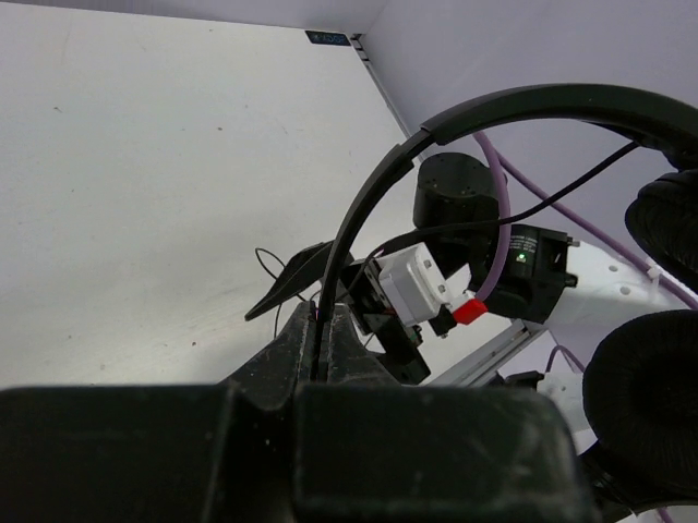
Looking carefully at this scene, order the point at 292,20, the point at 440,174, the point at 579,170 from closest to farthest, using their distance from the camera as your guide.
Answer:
1. the point at 440,174
2. the point at 579,170
3. the point at 292,20

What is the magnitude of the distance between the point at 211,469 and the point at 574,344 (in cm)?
90.9

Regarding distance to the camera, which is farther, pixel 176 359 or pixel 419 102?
pixel 419 102

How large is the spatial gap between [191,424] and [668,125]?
0.12 m

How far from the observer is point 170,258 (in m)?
0.53

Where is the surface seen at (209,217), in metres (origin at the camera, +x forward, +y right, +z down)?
(0.578, -0.177, -0.065)

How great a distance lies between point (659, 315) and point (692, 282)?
0.04 metres

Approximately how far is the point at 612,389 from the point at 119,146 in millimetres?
588

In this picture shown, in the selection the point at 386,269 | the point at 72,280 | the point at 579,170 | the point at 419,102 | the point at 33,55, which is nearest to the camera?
the point at 386,269

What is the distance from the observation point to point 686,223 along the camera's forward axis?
11.9cm

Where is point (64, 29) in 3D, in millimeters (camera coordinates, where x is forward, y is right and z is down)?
(578, -377, -322)

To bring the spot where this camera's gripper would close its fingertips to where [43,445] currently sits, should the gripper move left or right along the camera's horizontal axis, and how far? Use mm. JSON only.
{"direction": "left", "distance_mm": 17}

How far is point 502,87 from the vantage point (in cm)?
76.8

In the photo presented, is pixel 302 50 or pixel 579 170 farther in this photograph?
pixel 302 50

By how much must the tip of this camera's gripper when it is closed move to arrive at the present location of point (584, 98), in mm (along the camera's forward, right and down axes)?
(-50, 63, -56)

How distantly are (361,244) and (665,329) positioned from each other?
1.783ft

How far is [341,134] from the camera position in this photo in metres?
0.77

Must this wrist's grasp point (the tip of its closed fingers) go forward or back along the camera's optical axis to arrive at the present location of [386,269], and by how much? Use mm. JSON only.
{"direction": "forward", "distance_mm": 150}

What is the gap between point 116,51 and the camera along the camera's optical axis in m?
0.60

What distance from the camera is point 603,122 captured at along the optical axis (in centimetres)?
10.4

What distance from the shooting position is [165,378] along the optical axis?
0.47 m

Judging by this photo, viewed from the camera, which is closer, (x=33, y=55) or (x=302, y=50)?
(x=33, y=55)

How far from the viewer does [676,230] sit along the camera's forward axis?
121 millimetres

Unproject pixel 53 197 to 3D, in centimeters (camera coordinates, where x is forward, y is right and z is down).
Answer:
(48.8, -33.0, -7.8)

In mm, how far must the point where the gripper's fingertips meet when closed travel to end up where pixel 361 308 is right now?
227

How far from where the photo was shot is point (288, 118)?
724mm

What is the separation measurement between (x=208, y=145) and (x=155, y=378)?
1.107 ft
